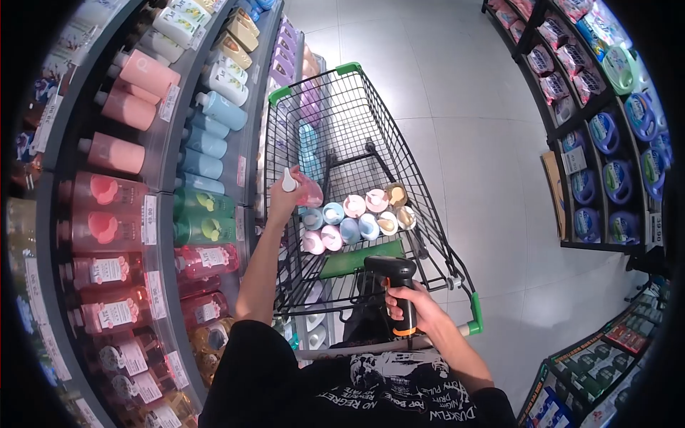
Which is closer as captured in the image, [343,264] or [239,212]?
[239,212]

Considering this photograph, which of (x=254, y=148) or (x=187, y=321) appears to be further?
(x=254, y=148)

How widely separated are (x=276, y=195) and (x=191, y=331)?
0.486 meters

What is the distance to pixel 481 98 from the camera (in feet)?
3.752

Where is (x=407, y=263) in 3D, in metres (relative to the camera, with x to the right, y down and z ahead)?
(0.115, 0.084, 0.379)

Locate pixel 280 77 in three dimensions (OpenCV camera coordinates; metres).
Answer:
(-0.306, -0.678, 0.881)

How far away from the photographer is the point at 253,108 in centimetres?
67.1

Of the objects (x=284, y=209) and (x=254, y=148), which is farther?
(x=254, y=148)

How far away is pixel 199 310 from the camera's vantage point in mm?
510

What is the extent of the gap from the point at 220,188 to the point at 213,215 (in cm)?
14.5

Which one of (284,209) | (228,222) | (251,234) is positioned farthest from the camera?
(251,234)

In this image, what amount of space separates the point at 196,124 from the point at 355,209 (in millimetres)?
604

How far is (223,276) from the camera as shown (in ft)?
2.177

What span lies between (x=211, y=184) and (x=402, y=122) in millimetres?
1249

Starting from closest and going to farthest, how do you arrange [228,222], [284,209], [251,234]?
[284,209]
[228,222]
[251,234]

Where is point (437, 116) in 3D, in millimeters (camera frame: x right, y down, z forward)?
(626, -665, 1246)

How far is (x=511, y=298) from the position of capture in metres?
1.039

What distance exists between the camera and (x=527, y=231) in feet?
3.492

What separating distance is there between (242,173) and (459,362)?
2.455ft

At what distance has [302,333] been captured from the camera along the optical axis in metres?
0.934

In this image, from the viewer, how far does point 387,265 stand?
393mm

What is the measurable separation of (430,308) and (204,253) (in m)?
0.556

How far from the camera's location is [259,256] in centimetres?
40.8
